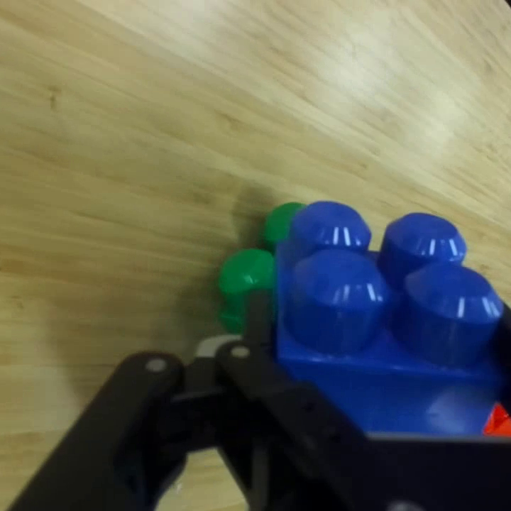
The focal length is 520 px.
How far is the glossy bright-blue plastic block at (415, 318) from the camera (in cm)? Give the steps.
Real size ≈ 6.0 cm
Edge pixels: (277, 318), (499, 318)
Apparent size = 499 - 277 = 222 px
Depth = focal length × real size / apparent size = 520 × 6.0 / 222 = 14.1 cm
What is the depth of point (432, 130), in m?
0.331
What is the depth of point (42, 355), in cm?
18.0
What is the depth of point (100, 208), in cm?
18.7
